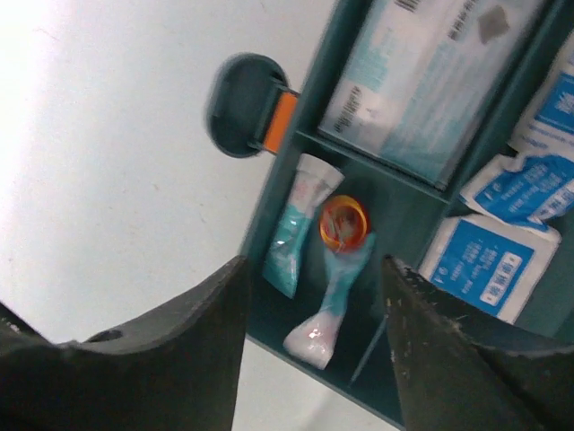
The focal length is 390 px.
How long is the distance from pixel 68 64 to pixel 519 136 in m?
0.394

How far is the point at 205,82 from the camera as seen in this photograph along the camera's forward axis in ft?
1.079

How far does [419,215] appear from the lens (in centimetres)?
17.6

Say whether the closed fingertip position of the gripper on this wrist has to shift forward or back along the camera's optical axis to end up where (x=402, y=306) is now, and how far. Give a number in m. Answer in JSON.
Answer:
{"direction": "back", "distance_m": 0.037}

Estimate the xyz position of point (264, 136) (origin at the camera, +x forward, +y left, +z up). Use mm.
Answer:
(189, 11, 38)

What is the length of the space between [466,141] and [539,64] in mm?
40

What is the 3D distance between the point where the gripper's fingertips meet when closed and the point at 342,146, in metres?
0.060

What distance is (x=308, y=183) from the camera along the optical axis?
195 mm

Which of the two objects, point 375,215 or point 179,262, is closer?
point 375,215

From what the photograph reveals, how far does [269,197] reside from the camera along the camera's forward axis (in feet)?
0.606

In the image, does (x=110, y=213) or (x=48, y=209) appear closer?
(x=110, y=213)

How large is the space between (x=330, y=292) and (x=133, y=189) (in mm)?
257

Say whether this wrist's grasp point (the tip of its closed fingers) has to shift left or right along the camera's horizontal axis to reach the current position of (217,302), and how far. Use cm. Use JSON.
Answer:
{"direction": "left", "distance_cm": 2.9}

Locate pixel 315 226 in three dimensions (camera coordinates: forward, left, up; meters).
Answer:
(0.199, -0.015, -0.006)

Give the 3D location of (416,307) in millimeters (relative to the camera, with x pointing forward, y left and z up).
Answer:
(95, -33, -23)

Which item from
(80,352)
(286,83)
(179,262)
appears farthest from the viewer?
(179,262)

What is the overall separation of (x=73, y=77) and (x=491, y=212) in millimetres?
385

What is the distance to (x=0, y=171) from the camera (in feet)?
1.445

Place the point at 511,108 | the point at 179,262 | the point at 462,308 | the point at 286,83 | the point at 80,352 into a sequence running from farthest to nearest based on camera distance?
the point at 179,262, the point at 286,83, the point at 511,108, the point at 462,308, the point at 80,352

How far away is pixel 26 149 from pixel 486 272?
1.475ft

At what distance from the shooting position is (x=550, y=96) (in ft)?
0.478

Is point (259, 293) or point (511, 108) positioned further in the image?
point (259, 293)

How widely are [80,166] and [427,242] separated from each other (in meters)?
0.354

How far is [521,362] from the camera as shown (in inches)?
1.81

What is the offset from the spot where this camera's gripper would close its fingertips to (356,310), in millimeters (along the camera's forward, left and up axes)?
(43, -24, -30)

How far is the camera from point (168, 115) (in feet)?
1.144

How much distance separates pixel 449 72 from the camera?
0.156m
